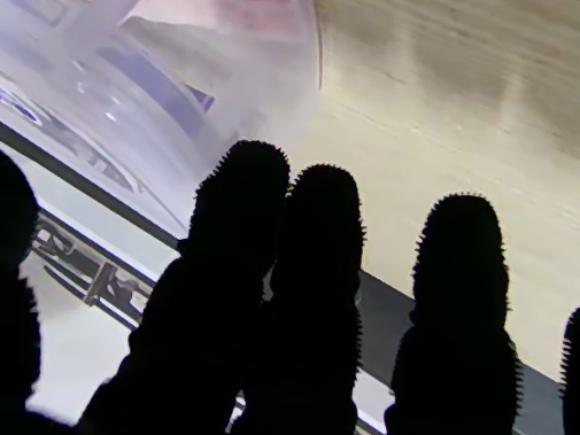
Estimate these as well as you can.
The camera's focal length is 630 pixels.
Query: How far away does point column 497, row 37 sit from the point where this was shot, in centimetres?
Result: 15.2
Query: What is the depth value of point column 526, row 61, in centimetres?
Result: 15.5
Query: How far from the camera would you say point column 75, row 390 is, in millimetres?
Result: 499
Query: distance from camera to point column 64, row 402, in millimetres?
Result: 495
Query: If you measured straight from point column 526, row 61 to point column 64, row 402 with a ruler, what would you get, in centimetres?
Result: 45.2
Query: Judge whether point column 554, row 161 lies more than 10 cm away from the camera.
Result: Yes.
